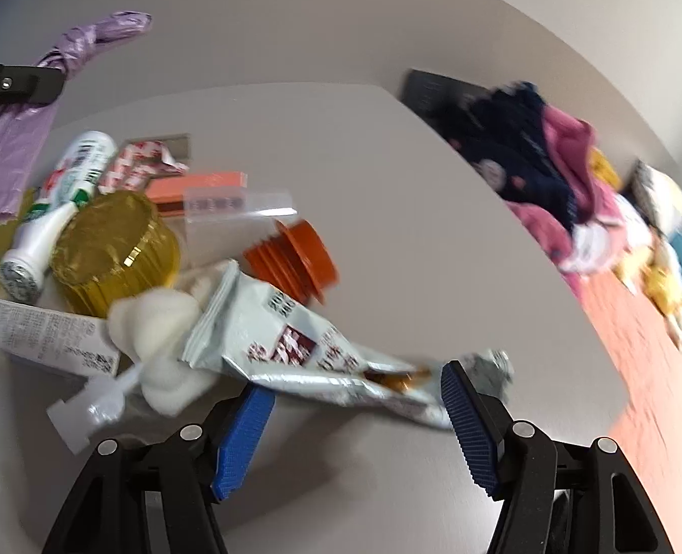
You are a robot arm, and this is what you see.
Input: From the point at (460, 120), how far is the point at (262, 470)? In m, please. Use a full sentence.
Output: The actual distance between the point at (460, 120) and the point at (262, 470) is close to 0.511 metres.
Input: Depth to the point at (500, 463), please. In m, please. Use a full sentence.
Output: The estimated depth of the point at (500, 463) from the camera is 0.061 metres.
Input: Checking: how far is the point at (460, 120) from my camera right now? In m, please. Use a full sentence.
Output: The z-distance from the camera to the point at (460, 120) is 0.425 metres.
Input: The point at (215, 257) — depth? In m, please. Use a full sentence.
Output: The point at (215, 257) appears at a camera distance of 0.162 metres.
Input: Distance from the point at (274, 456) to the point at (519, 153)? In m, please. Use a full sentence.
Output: Between the point at (519, 153) and the point at (274, 456), the distance is 0.448 metres.
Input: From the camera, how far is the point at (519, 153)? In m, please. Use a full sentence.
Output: The depth at the point at (519, 153) is 0.359 metres.
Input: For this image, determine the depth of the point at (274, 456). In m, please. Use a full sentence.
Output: Seen from the camera, the point at (274, 456) lies at a depth of 0.114 metres.
